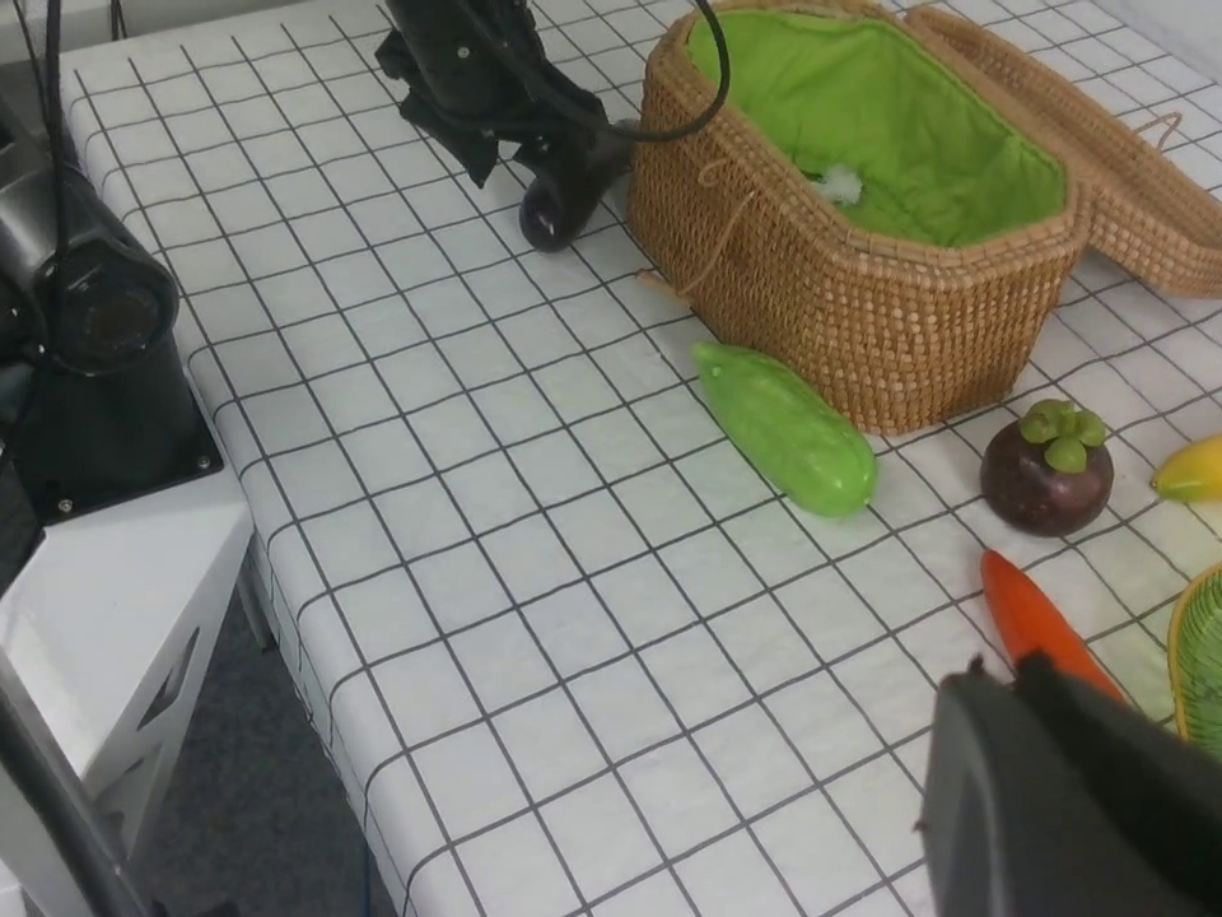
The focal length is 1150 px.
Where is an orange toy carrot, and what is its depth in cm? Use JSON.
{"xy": [1032, 628], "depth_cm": 55.1}
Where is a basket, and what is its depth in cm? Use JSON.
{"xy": [903, 320], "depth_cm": 59.0}
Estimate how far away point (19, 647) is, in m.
0.586
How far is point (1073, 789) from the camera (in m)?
0.089
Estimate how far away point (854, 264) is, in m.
0.577
